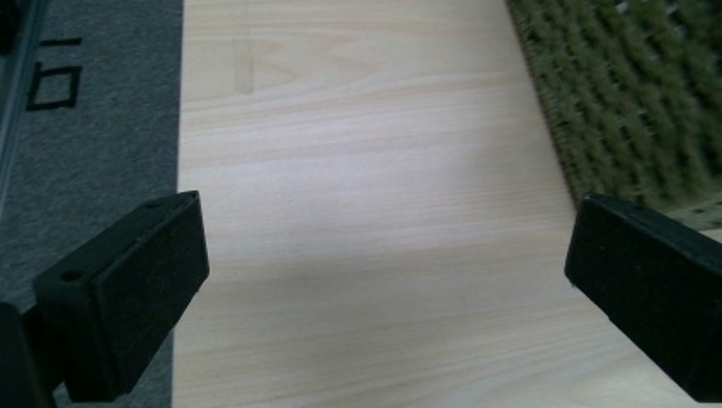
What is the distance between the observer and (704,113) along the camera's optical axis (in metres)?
0.115

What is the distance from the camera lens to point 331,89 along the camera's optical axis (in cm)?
19.4

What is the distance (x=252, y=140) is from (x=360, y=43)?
0.082 metres

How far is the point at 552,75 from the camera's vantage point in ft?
0.606

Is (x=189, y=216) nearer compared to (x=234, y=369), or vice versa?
(x=189, y=216)

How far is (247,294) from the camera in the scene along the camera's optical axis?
15.7 centimetres

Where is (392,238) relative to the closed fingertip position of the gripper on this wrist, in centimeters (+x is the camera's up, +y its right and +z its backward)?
(-1.4, 0.4, -5.7)

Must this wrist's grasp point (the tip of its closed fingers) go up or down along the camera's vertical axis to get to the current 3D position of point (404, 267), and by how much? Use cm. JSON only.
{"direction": "down", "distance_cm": 2.6}

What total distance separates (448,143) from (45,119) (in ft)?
3.481

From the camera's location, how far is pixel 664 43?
0.412ft

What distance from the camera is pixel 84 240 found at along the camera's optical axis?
30.82 inches

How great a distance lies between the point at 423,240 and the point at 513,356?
0.201 feet

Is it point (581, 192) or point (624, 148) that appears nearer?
point (624, 148)

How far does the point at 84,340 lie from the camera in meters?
0.056

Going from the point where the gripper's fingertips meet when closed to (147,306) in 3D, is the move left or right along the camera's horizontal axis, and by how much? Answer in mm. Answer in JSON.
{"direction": "left", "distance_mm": 49}

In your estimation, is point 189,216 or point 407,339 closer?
point 189,216

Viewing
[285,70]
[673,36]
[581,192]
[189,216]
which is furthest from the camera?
[285,70]

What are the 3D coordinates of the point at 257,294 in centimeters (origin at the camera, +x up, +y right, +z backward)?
(-3.9, -4.4, -15.8)

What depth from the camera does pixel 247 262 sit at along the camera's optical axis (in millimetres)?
162

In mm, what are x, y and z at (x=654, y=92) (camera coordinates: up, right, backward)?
(40, 105, -130)

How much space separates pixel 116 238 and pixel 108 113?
102.0 cm

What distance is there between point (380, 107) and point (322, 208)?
0.062m

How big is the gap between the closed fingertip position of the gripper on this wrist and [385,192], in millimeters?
65

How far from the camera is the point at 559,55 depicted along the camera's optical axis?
17.8 cm

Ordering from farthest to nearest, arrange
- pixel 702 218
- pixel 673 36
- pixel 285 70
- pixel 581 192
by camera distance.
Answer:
pixel 285 70 → pixel 581 192 → pixel 702 218 → pixel 673 36

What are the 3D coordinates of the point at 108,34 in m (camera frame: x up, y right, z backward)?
(0.445, -0.663, -0.961)

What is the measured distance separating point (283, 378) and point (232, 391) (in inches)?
0.80
